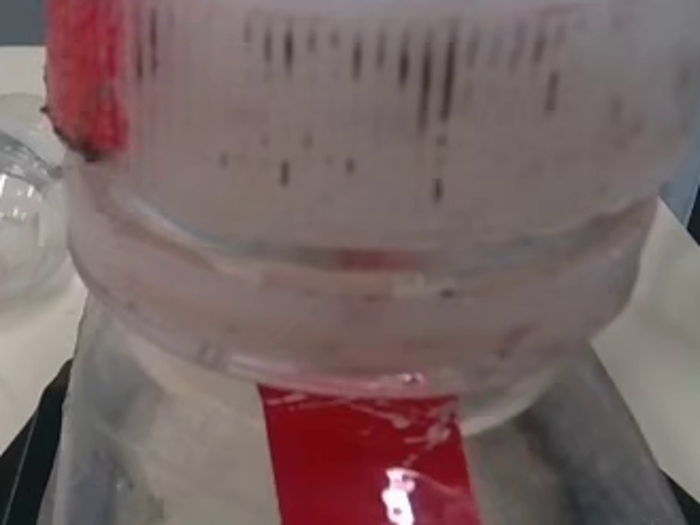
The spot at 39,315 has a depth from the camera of 0.332 m.
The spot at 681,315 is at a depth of 0.383 m.
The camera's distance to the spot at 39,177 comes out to 0.354 m.
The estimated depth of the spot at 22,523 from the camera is 0.064 m.
